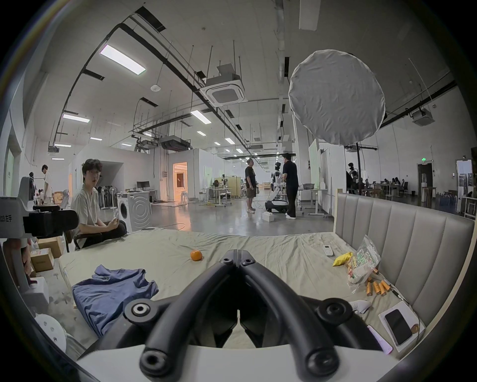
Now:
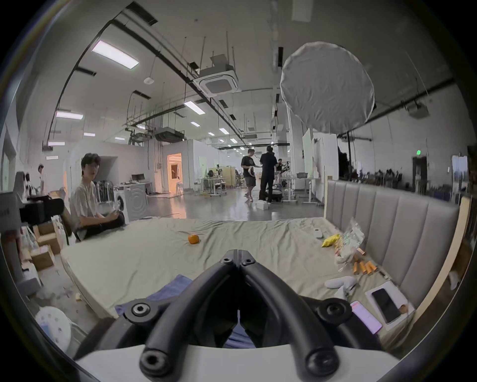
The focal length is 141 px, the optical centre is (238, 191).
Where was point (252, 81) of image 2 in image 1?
[258, 91]
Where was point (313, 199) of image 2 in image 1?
[320, 211]
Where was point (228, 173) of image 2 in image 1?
[234, 183]
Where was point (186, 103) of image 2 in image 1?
[193, 112]
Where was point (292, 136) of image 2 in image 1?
[297, 146]
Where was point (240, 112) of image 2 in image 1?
[246, 122]
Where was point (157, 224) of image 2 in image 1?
[159, 236]
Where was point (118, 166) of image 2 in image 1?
[124, 172]
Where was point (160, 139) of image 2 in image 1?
[166, 148]
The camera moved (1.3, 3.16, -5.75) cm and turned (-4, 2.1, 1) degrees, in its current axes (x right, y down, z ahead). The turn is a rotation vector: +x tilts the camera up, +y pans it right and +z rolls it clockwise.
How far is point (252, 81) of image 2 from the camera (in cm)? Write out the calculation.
Match in image 1: (258, 91)
Lens distortion: too large to triangulate
Depth by eye ≈ 521.4 cm
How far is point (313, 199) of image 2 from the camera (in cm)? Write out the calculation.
Match in image 1: (320, 211)
Lens distortion: too large to triangulate
Depth by eye ≈ 401.9 cm
